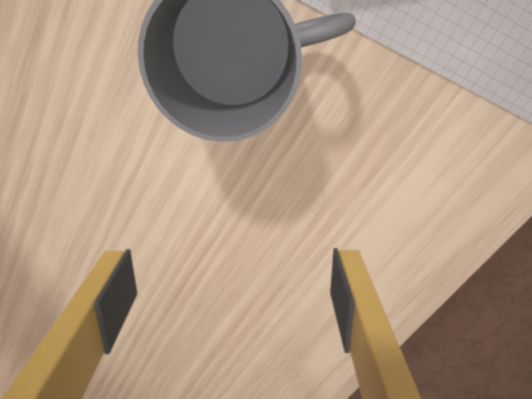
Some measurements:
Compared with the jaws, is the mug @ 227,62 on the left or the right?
left

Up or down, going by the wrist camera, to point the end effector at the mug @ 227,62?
up

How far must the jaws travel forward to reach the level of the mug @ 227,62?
7.9 inches

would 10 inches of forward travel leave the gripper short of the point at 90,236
no

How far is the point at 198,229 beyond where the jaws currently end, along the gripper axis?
8.4 inches

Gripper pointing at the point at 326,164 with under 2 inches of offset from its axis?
no

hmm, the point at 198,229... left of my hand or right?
left

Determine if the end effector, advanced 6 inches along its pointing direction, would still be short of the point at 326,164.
yes

